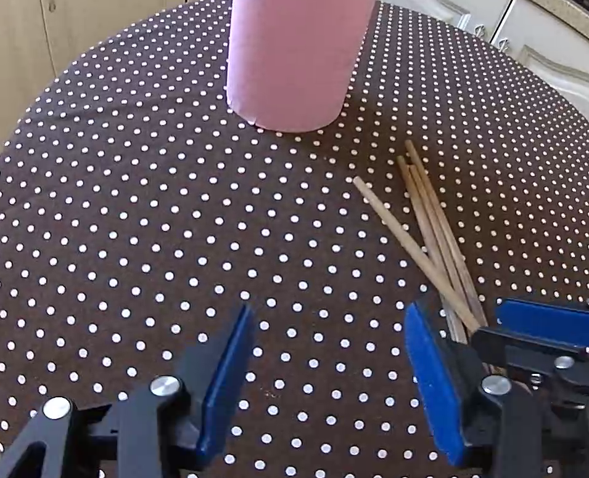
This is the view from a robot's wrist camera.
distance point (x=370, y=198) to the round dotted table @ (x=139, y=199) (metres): 0.12
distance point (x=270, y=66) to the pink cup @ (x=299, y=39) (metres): 0.02
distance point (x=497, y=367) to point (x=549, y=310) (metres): 0.03
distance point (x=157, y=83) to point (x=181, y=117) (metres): 0.04
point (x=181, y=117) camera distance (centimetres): 22
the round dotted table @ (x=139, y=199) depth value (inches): 7
